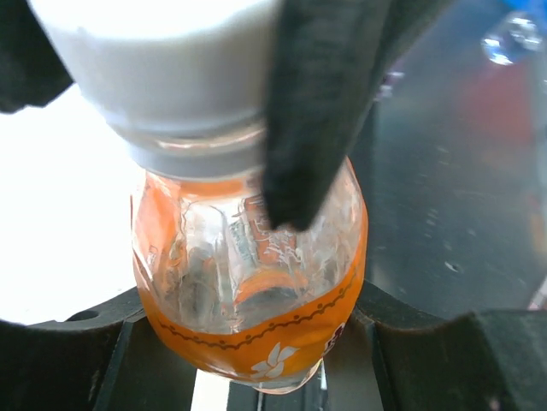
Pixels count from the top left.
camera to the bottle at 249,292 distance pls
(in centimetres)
6.8 centimetres
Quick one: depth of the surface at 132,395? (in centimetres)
7.0 centimetres
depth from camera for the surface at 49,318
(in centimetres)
27.8 centimetres
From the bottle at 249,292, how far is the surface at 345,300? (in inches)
0.9 inches
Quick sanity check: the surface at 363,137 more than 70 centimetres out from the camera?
no
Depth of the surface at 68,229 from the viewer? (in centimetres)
29.7 centimetres
